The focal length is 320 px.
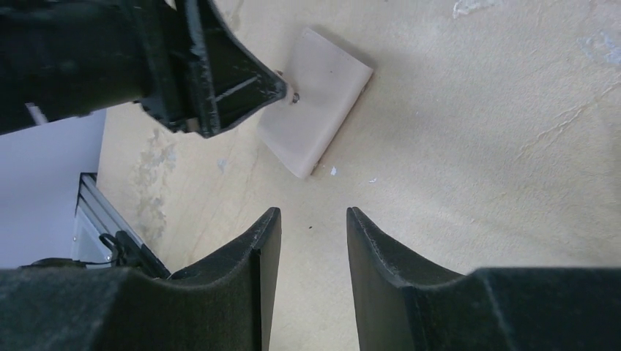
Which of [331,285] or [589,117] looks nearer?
[589,117]

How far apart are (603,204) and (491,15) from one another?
0.413ft

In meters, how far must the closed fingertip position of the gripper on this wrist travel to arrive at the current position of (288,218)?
0.15

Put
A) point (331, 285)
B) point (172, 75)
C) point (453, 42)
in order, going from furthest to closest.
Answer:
point (331, 285) → point (453, 42) → point (172, 75)

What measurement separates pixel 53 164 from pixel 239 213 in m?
0.46

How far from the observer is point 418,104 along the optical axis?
0.730 feet

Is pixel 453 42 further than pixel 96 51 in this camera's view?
Yes

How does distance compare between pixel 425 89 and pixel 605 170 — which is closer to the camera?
pixel 605 170

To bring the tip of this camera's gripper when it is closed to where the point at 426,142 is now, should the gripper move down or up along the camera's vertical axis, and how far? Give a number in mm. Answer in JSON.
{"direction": "up", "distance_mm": 42}

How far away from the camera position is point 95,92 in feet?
0.54

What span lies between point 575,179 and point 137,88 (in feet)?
0.82

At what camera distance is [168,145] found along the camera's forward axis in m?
0.42

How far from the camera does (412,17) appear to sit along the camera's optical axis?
0.22 m

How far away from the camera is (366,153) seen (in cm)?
24.8

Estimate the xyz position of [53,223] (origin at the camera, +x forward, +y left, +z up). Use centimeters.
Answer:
(60.9, 51.1, -8.2)

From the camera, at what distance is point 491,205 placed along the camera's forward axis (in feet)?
0.65

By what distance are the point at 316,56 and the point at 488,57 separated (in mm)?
134

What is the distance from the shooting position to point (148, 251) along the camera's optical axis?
0.46 m

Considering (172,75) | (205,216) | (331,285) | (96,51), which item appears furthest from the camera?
(205,216)

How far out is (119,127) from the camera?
1.699 feet

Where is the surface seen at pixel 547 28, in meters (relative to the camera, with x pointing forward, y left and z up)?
(0.178, -0.131, 0.086)

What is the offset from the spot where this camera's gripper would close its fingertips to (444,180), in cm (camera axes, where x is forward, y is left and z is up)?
(6.4, -8.8, 1.5)

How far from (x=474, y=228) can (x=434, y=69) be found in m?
0.11

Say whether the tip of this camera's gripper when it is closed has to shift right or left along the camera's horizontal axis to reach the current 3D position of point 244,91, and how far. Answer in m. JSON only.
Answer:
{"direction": "left", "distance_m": 0.049}

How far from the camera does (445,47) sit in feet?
0.69

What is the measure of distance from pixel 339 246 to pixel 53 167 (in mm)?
588

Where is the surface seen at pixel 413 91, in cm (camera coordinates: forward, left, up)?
(22.5, -6.9, 6.4)
